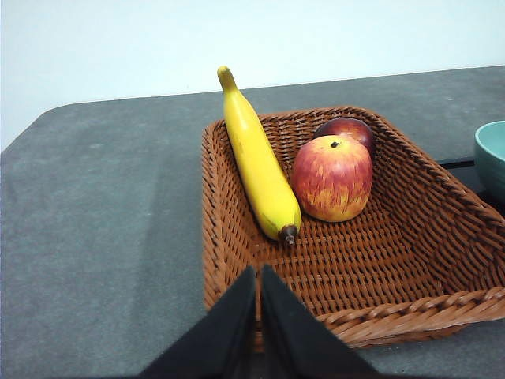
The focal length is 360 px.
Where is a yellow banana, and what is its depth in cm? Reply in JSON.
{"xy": [272, 199], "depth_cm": 28.7}
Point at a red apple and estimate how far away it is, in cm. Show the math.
Location: (332, 167)
Endpoints: (331, 136), (331, 221)
Size in the image = 221 - 136 = 85 px
True size ≈ 7.5 cm
Depth = focal length × true size / size in the image = 360 × 7.5 / 85 = 31.8 cm
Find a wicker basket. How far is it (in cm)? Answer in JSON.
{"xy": [411, 270], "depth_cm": 27.4}
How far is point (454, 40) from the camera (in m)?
0.717
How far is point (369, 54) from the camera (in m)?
0.704
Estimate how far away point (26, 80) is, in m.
0.631
